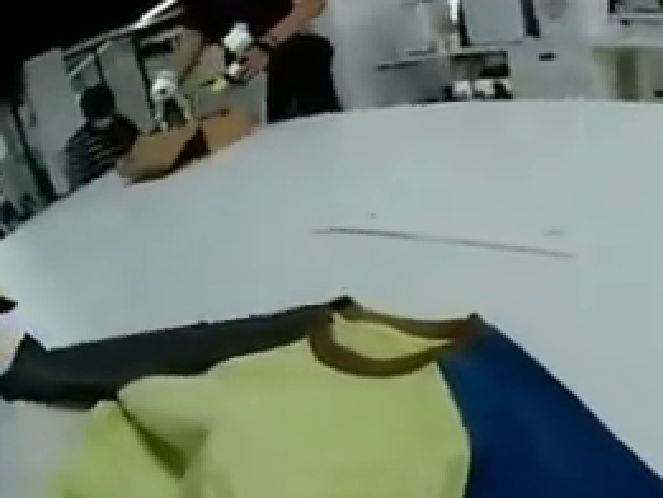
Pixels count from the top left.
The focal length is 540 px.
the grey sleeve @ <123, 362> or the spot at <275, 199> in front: grey sleeve @ <123, 362>
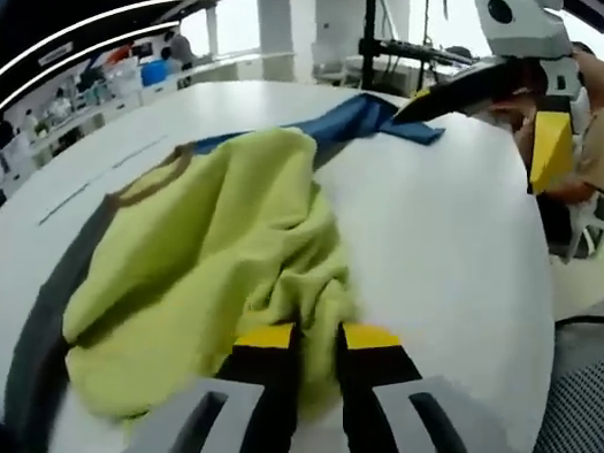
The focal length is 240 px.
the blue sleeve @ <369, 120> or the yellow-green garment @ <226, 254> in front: yellow-green garment
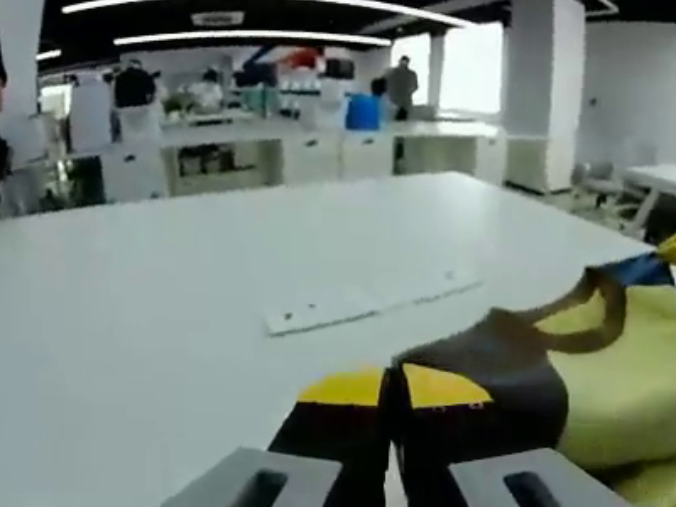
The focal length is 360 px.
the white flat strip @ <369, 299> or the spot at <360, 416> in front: spot at <360, 416>
